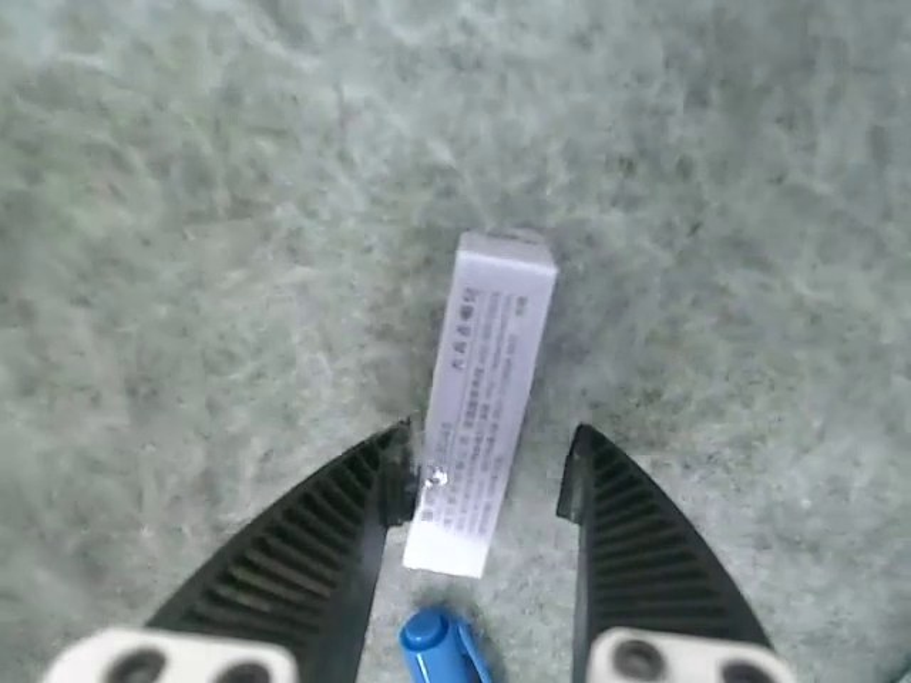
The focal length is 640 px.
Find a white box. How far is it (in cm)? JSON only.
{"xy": [491, 370], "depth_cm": 11.0}
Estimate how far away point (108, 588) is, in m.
0.144
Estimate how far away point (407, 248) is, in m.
0.116
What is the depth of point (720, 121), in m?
0.107
